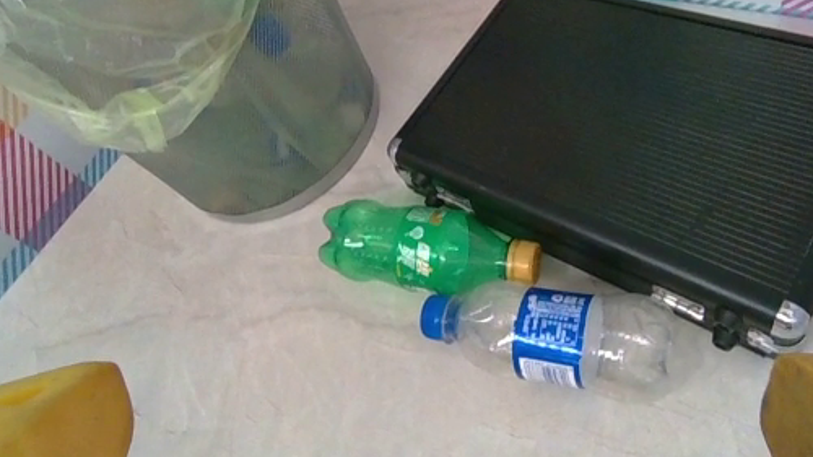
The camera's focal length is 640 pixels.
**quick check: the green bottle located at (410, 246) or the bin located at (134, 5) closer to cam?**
The bin.

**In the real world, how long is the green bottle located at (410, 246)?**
About 15.1 cm.

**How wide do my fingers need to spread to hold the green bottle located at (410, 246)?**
About 5.7 cm.

